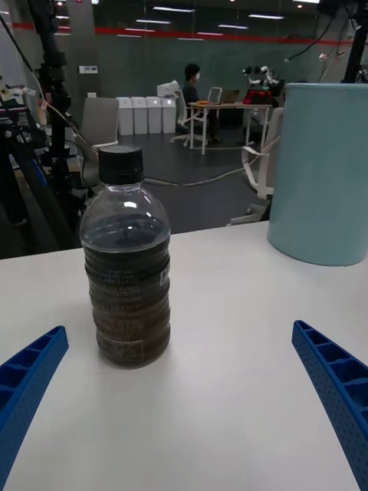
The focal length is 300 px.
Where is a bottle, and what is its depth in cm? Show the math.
Pixel: (127, 261)
Edge pixels: (84, 256), (169, 256)
Span in the image = 169 − 84 = 85 px
Actual span ≈ 6.5 cm
Depth = focal length × actual span / span in the image = 300 × 6.5 / 85 = 22.9 cm
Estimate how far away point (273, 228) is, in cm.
45.6
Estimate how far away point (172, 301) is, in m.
0.347
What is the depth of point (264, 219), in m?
1.049
